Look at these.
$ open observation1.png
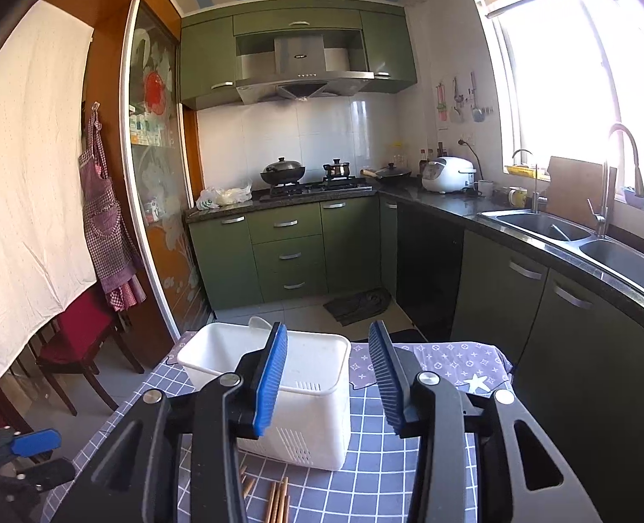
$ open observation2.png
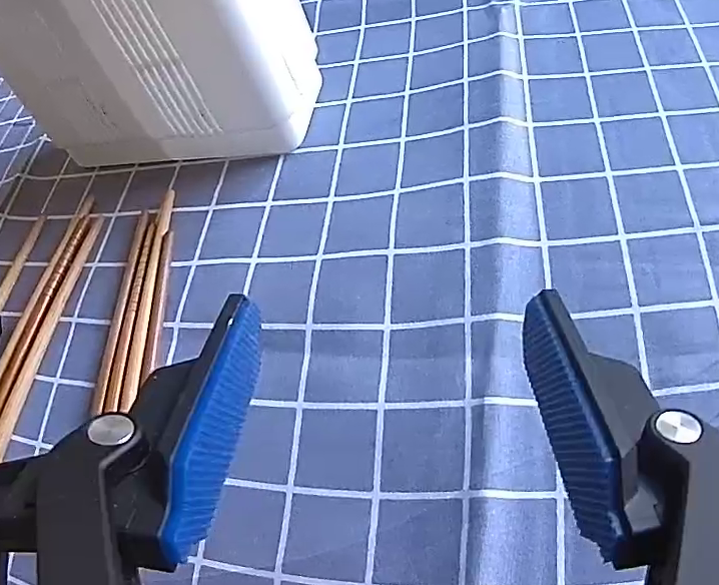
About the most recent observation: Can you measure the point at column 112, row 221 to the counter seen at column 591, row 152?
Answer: roughly 20 cm
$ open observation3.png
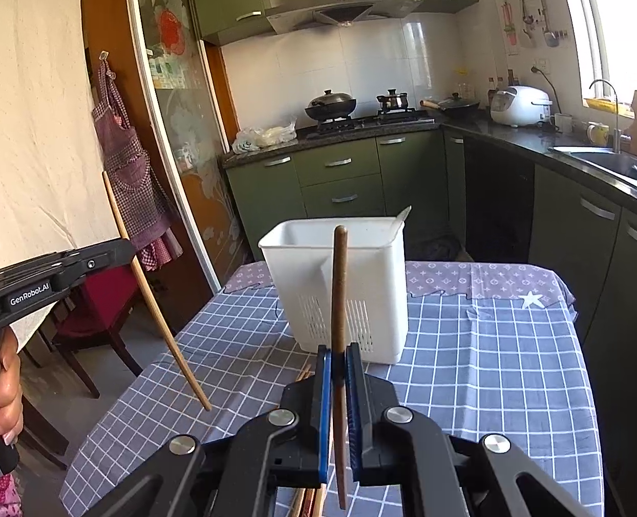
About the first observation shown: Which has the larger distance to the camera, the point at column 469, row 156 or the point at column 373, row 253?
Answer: The point at column 373, row 253 is the more distant one.
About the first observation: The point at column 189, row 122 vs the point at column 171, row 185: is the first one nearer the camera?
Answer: no
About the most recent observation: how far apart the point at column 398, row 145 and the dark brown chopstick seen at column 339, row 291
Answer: Estimated: 173 cm.
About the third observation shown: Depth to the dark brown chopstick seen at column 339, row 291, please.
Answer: Its depth is about 12 cm.
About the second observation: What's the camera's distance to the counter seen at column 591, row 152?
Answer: 21 cm or so.
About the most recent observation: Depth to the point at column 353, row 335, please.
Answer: Roughly 34 cm from the viewpoint.
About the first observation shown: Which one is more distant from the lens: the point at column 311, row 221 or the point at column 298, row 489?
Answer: That would be the point at column 311, row 221.
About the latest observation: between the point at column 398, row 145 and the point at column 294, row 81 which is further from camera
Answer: The point at column 294, row 81 is more distant.
